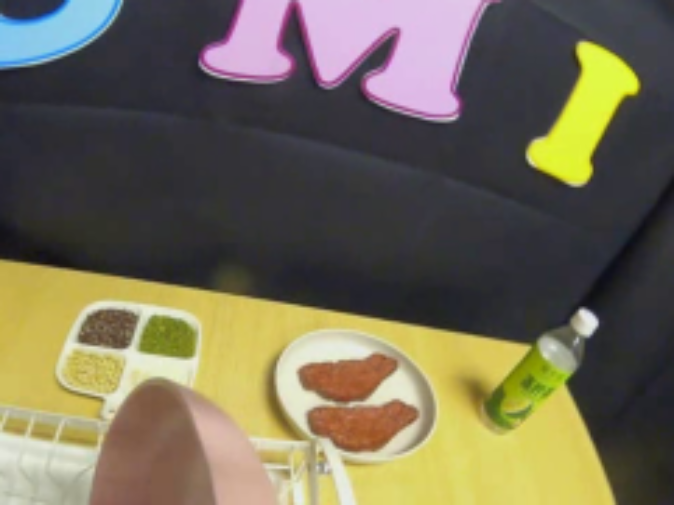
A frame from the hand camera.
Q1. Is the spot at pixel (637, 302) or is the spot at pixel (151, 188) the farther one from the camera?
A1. The spot at pixel (637, 302) is further away.

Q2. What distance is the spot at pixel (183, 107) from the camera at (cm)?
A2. I'd estimate 52.2 centimeters.

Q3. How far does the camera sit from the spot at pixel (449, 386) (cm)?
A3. The spot at pixel (449, 386) sits about 58.4 centimeters away.

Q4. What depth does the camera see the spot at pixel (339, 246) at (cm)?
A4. Its depth is about 69.9 centimeters.

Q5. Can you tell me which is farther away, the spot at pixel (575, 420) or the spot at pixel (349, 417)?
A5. The spot at pixel (575, 420).

